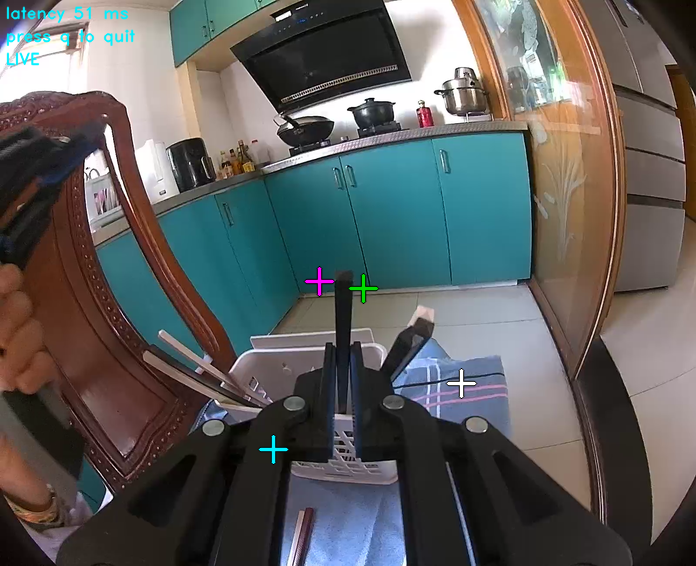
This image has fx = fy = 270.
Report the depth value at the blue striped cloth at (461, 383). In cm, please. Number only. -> 26.8
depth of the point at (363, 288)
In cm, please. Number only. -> 127.6
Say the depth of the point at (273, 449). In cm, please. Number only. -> 6.1
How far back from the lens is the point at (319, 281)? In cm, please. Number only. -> 133.5
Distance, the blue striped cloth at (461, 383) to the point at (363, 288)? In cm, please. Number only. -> 101.3
